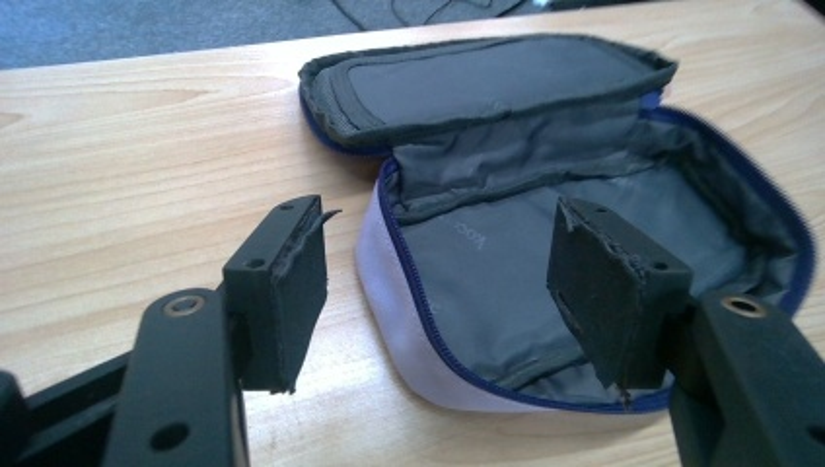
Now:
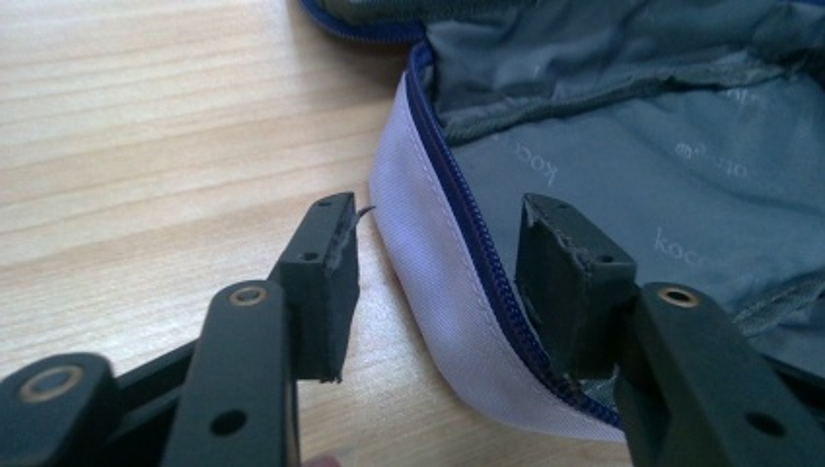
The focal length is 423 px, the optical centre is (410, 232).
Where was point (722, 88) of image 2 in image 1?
[608, 177]
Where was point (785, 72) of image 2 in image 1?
[655, 165]
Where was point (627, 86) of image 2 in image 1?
[537, 178]
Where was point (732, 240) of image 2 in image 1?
hidden
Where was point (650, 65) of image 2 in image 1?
[555, 162]
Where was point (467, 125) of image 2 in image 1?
[422, 209]
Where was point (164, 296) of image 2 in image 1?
hidden
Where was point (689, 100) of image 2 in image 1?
[584, 186]
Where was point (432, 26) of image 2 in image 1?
[396, 148]
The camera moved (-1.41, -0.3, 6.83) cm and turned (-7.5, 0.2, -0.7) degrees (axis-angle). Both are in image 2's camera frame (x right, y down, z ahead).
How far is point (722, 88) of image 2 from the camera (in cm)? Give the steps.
Same point in image 1: (608, 177)
Lens distortion: small
Corrected for the turn = (608, 177) rotated by (7.5, -0.2, 0.7) degrees = (612, 122)
Disparity in x = 612 - 722 = -110 px
Pixels from centre = 612 - 410 = 202 px
Depth = (focal length * move right - pixels from centre * move ahead) / disparity = (423 * (-1.41) - 202 * 6.83) / (-110) = (-596.43 - 1379.66) / (-110) = -1976.09 / (-110) = 18.0 cm
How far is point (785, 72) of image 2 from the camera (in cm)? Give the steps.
Same point in image 1: (655, 165)
Lens distortion: small
Corrected for the turn = (655, 165) rotated by (7.5, -0.2, 0.7) degrees = (661, 110)
Disparity in x = 661 - 785 = -124 px
Pixels from centre = 661 - 410 = 251 px
Depth = (focal length * move right - pixels from centre * move ahead) / disparity = (423 * (-1.41) - 251 * 6.83) / (-124) = (-596.43 - 1714.33) / (-124) = -2310.76 / (-124) = 18.6 cm
